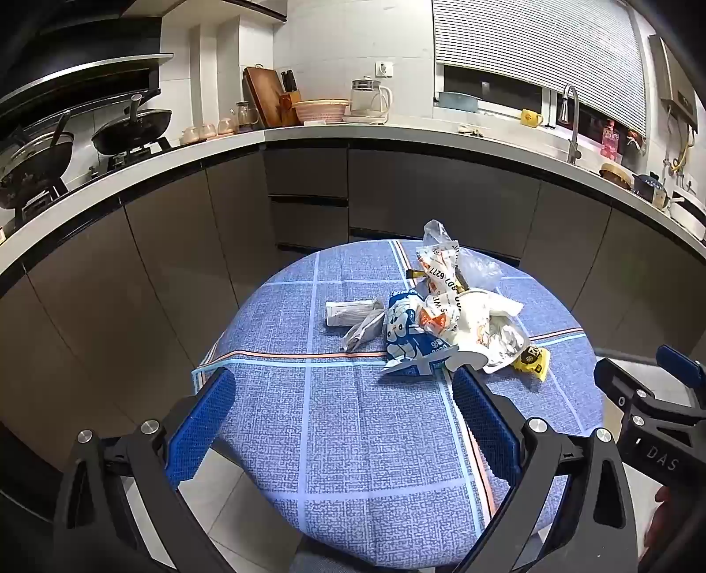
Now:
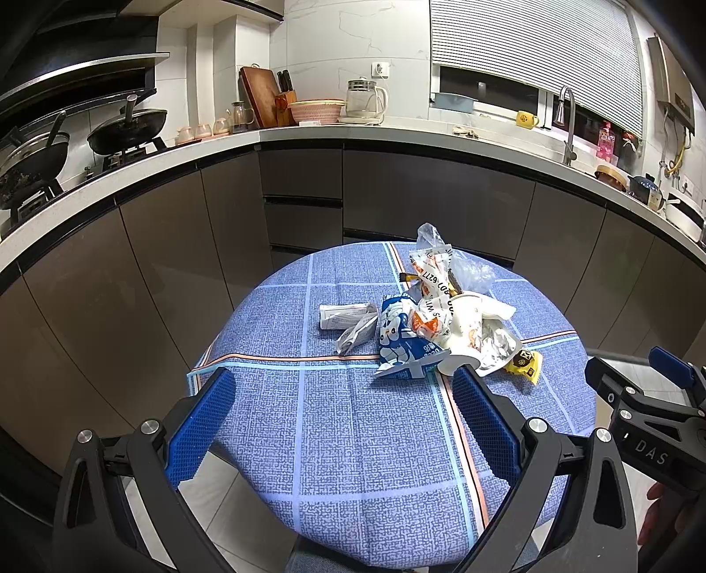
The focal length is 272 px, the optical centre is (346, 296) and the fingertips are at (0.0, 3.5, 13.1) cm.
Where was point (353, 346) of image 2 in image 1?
[359, 343]
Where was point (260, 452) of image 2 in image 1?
[266, 450]
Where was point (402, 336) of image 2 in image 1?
[410, 332]
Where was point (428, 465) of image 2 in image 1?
[436, 463]
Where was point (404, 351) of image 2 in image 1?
[411, 347]
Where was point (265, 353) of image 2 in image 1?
[271, 350]
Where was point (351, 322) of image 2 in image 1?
[358, 319]
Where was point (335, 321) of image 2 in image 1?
[341, 318]
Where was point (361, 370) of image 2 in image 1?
[367, 366]
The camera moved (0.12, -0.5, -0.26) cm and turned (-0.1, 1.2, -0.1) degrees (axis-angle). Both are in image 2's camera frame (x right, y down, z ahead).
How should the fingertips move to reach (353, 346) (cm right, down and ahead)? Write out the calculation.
Same point in image 1: (359, 343)
Lens distortion: small
With the camera's turn undone = (359, 343) rotated by (0.1, -1.2, 0.1) degrees = (353, 342)
Disparity in y = 342 - 346 = -4 px, too small to triangulate
Estimated depth ≈ 32.8 cm
Right of the camera = (x - centre x) * depth / focal length = (353 - 346) * 32.8 / 272 = 0.8 cm
Down from the camera = (y - centre y) * depth / focal length = (346 - 296) * 32.8 / 272 = 6.0 cm
From the fingertips = (right, down, depth) - fingertips = (0.8, 6.0, 32.8) - (0.0, 3.5, 13.1) = (0.8, 2.5, 19.7) cm
Is that point where the fingertips would close? no
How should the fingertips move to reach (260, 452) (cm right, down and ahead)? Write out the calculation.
Same point in image 1: (266, 450)
Lens distortion: too large to triangulate
Estimated depth ≈ 22.0 cm
Right of the camera ≈ -8.2 cm
Down from the camera ≈ 14.9 cm
From the fingertips = (right, down, depth) - fingertips = (-8.2, 14.9, 22.0) - (0.0, 3.5, 13.1) = (-8.2, 11.4, 8.9) cm
Is that point where the fingertips would close? no
